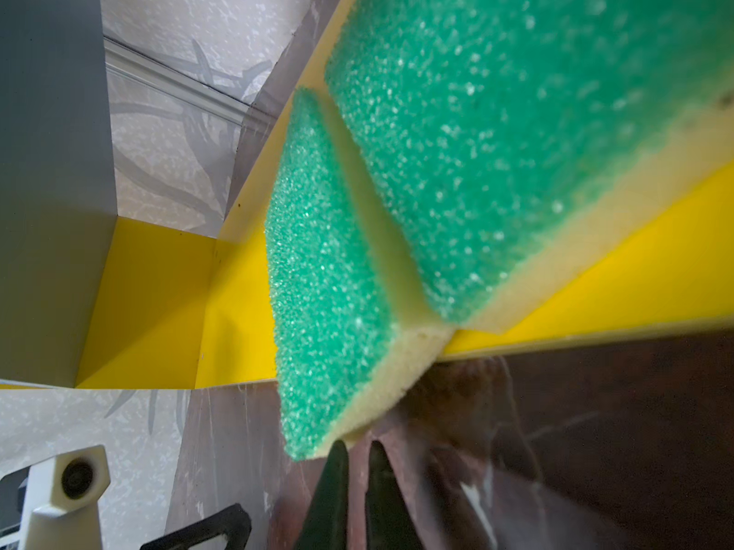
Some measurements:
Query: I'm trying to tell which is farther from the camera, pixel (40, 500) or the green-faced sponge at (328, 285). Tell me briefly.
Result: Comparing the green-faced sponge at (328, 285) and pixel (40, 500), the more distant object is pixel (40, 500).
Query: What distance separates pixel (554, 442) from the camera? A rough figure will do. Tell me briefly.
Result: Pixel (554, 442) is at a depth of 68 mm.
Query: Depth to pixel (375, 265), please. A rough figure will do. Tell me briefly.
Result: Pixel (375, 265) has a depth from the camera of 71 mm.
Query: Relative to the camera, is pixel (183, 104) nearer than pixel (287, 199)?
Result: no
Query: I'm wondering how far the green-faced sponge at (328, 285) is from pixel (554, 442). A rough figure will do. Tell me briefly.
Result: Between pixel (554, 442) and the green-faced sponge at (328, 285), the distance is 62 mm.
